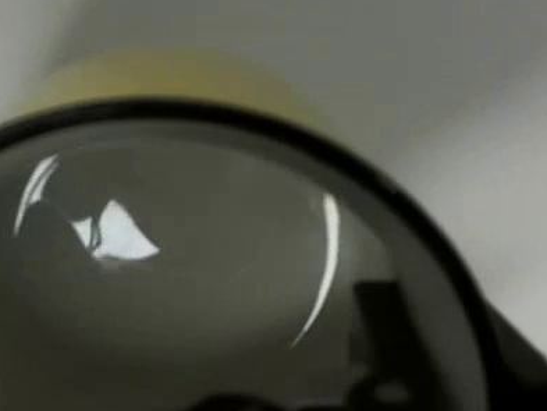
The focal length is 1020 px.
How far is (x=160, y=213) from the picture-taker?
217 mm

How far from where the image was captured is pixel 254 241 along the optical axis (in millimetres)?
220

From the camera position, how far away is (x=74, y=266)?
21.4 centimetres

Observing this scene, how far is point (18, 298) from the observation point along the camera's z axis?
204 mm

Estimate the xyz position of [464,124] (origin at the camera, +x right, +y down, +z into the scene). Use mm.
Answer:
(43, -18, 234)

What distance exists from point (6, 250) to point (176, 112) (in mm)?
85

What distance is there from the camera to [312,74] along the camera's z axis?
9.06 inches

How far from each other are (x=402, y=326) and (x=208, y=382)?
0.241 ft

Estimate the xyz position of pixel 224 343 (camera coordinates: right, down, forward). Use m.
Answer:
(-0.011, 0.029, 0.217)

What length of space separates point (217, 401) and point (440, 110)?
128mm

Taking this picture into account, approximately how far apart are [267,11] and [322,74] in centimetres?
1.9

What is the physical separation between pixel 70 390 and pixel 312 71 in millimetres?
88

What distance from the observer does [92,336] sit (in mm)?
211

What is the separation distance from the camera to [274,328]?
21.8 centimetres

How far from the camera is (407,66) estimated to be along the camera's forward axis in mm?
229

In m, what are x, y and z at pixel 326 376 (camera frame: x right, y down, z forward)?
(0.011, 0.034, 0.205)

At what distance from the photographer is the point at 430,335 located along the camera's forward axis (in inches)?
6.11
